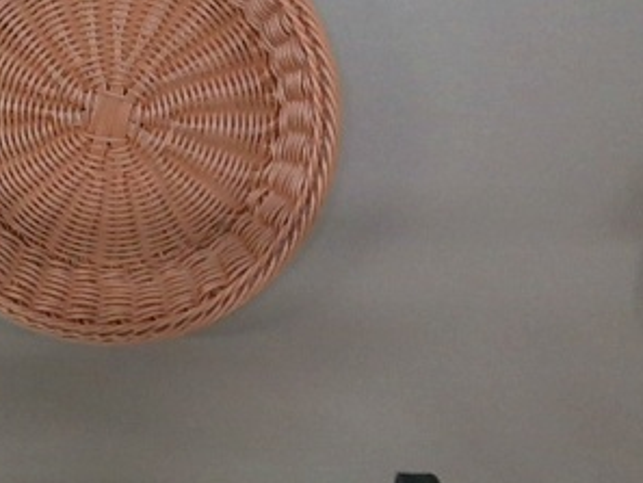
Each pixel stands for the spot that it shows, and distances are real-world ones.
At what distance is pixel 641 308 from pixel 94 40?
437mm

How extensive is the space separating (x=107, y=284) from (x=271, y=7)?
218 mm

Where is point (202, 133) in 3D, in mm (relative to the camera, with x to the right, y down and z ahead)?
(-82, -74, 566)

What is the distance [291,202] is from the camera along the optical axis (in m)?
0.554

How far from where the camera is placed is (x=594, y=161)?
61.6 cm

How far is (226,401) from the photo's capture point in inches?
24.82

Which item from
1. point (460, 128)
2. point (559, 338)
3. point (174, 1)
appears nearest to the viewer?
point (174, 1)

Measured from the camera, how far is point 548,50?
0.592 m

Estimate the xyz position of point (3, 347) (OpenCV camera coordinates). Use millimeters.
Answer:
(-236, 79, 600)

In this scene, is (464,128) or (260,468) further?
(260,468)

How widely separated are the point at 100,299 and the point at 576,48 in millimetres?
368

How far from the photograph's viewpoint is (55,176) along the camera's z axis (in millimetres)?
561

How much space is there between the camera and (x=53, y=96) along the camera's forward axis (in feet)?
1.796

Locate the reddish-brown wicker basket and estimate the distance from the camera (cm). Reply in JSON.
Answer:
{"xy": [109, 107], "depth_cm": 55.4}

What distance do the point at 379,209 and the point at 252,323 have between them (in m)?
0.125

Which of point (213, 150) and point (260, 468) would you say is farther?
point (260, 468)

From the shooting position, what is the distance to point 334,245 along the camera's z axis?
609 mm

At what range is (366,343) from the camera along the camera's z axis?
0.631 meters
